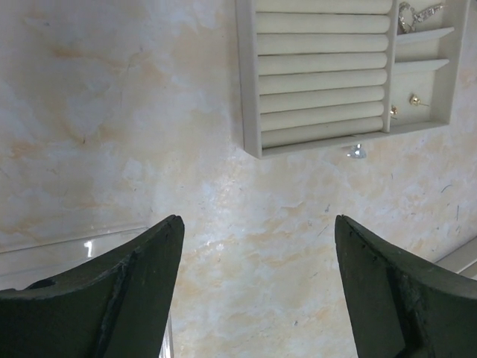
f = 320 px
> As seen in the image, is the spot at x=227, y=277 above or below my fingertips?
below
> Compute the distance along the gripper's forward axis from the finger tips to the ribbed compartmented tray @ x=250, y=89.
136 millimetres
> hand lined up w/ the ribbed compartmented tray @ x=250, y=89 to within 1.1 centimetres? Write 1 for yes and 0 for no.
0
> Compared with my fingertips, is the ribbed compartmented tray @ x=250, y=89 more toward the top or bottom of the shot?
top
